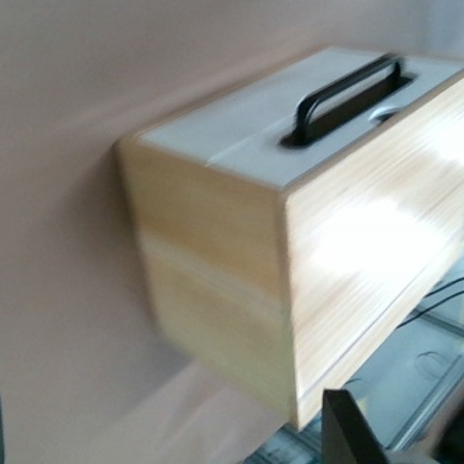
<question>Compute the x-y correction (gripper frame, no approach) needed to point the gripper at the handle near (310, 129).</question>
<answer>Right: 10.8 cm and up: 9.4 cm</answer>
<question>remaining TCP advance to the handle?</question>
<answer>32.1 cm</answer>
